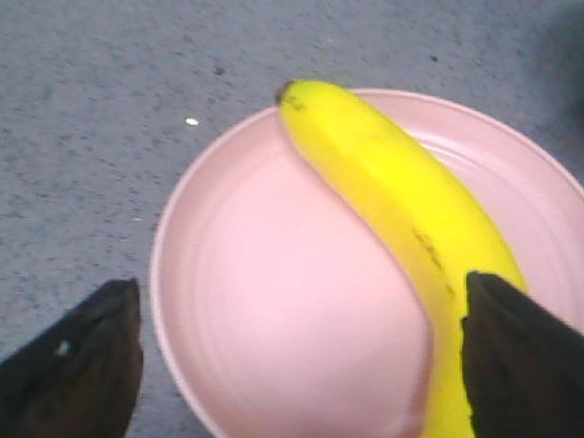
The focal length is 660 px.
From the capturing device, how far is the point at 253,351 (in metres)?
0.280

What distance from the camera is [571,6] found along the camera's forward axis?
0.440 metres

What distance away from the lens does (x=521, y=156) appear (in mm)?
320

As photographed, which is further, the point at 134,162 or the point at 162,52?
the point at 162,52

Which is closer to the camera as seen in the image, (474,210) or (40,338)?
(40,338)

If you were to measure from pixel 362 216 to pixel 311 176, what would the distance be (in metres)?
0.046

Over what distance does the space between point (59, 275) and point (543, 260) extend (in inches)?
8.72

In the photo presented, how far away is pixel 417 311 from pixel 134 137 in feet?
0.565

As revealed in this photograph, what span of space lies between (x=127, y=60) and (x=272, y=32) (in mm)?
90

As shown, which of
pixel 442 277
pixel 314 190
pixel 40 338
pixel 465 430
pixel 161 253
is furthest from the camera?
pixel 314 190

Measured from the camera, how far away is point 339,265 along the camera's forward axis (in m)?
0.309

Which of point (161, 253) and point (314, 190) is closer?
point (161, 253)

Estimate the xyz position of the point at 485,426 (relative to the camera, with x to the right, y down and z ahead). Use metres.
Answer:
(0.030, 0.032, 0.107)

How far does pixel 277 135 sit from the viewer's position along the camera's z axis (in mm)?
336

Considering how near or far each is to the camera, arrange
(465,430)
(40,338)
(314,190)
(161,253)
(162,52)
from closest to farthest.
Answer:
1. (40,338)
2. (465,430)
3. (161,253)
4. (314,190)
5. (162,52)

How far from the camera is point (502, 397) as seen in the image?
0.099 meters

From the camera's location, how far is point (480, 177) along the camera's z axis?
1.074 feet

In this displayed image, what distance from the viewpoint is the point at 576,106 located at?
381mm

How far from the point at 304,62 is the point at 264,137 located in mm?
82

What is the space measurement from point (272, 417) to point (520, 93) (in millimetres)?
242

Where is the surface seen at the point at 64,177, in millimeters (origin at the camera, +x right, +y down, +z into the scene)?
(-114, -21, 334)

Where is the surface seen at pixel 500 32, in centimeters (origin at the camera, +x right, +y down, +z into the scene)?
(13.5, -12.0, 41.9)

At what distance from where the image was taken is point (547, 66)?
0.401 meters
